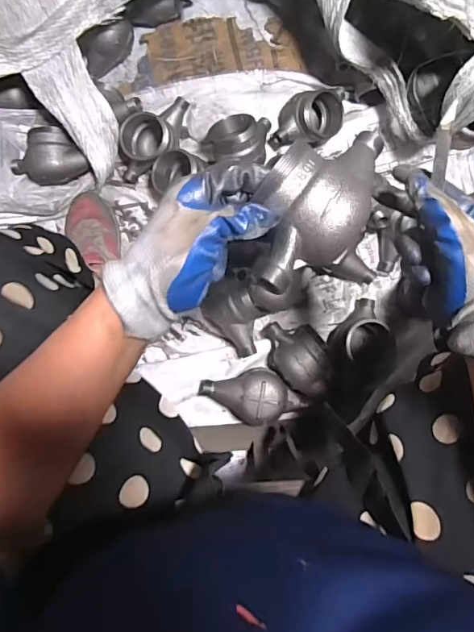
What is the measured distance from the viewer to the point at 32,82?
67.3 cm

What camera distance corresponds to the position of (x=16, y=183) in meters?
0.80

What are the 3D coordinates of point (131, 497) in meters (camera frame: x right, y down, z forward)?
(-0.085, 0.144, 0.417)

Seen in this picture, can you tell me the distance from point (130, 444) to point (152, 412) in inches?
1.50

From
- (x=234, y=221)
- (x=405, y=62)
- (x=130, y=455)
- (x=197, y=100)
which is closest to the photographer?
(x=234, y=221)

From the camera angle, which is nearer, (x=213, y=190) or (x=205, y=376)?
(x=213, y=190)

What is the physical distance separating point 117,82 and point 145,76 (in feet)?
0.17

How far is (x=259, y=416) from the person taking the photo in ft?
2.35

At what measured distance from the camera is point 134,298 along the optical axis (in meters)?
0.31

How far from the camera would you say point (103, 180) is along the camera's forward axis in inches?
29.77

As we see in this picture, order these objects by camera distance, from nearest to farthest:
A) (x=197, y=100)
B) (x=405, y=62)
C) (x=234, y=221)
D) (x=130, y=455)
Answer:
(x=234, y=221)
(x=130, y=455)
(x=405, y=62)
(x=197, y=100)

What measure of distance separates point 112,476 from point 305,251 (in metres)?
0.24

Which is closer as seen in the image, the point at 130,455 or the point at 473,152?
the point at 130,455

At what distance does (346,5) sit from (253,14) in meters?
0.25

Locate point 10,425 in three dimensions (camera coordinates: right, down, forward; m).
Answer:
(-0.132, 0.061, 0.293)

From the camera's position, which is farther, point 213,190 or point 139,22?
point 139,22

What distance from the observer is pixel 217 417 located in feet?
2.61

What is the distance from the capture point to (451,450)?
391 millimetres

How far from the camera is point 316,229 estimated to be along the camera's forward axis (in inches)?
13.02

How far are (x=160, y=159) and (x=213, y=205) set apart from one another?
1.461ft

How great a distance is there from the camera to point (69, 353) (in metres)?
0.31

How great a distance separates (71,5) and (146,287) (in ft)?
1.86

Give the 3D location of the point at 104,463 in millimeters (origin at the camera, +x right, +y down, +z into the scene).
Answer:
(-108, 116, 413)
